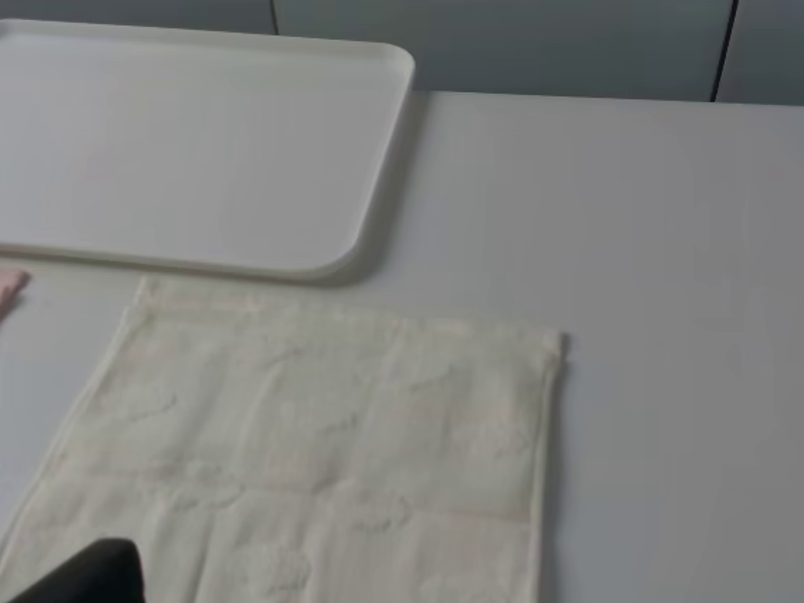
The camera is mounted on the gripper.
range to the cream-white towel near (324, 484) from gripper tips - 12.5 in
